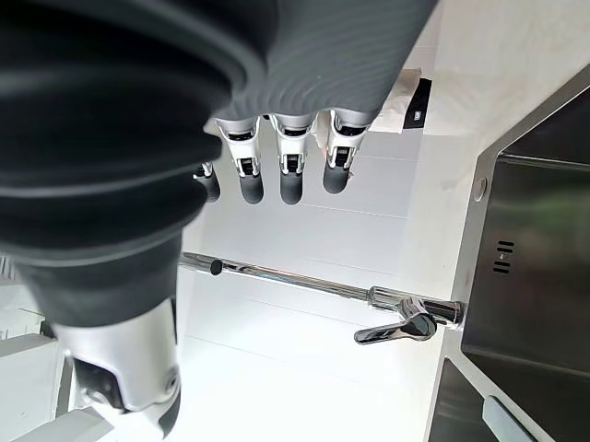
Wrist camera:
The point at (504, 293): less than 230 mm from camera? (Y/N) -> N
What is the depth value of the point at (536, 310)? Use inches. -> The camera is 16.5 in from the point at (536, 310).
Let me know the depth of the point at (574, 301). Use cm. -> I'd estimate 40.4 cm.
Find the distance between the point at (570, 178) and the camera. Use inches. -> Looks like 15.7 in.
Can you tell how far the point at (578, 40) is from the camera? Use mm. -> Roughly 331 mm.
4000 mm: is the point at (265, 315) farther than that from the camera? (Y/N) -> N
